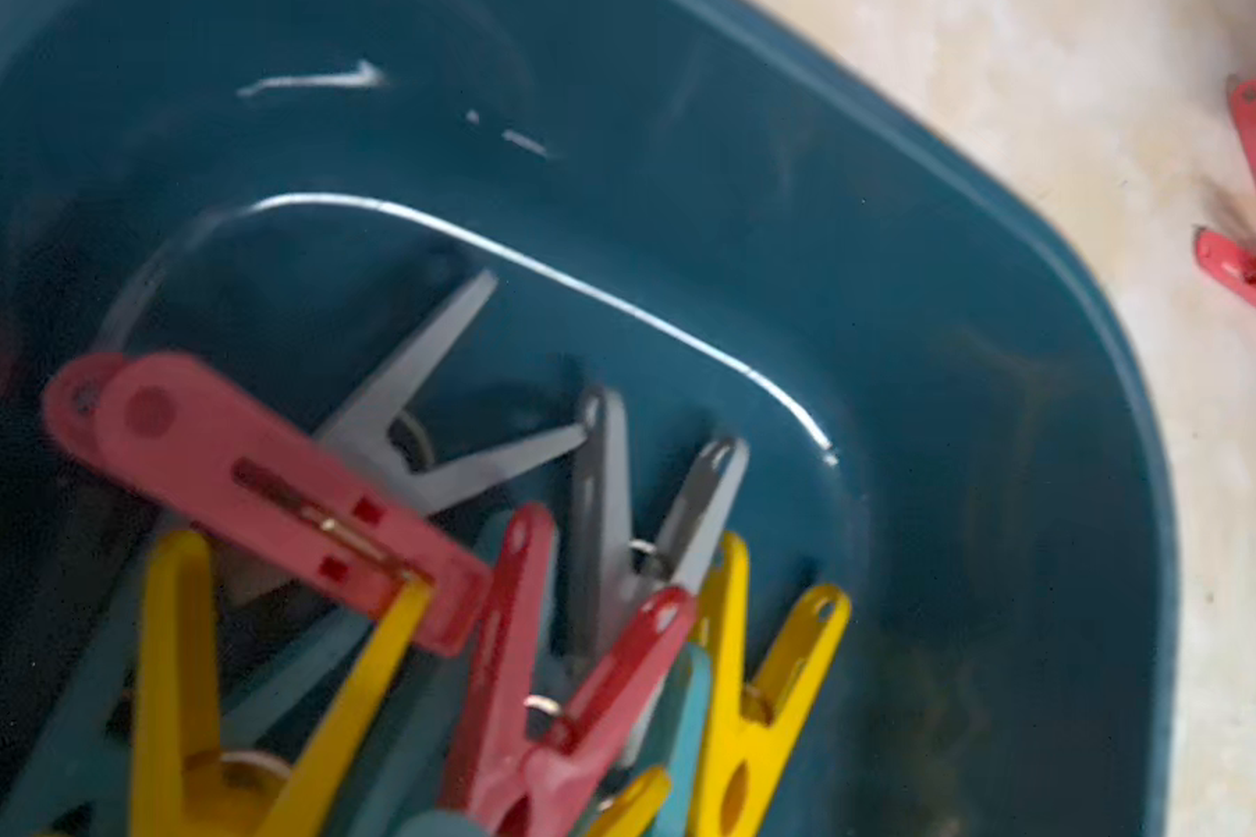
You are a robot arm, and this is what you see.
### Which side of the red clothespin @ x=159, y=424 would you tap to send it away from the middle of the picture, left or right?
right

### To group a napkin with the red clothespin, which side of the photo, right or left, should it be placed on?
left

